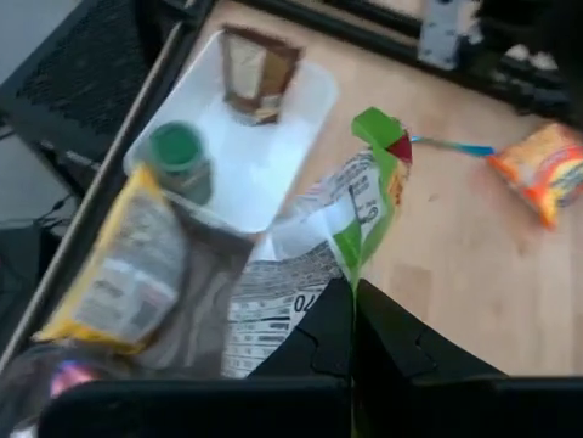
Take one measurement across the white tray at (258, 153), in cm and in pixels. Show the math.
Physical span ≈ 16.0 cm
Opposite edges: (170, 93), (303, 161)
Apparent span = √((303 - 170)² + (161 - 93)²) = 149 px
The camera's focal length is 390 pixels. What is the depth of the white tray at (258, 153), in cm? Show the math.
Depth = focal length · physical span / apparent span = 390 · 16.0 / 149 = 41.9 cm
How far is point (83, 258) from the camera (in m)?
0.360
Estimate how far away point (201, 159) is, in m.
0.316
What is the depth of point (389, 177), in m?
0.103
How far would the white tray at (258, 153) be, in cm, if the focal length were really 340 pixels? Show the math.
Depth = focal length · physical span / apparent span = 340 · 16.0 / 149 = 36.5 cm
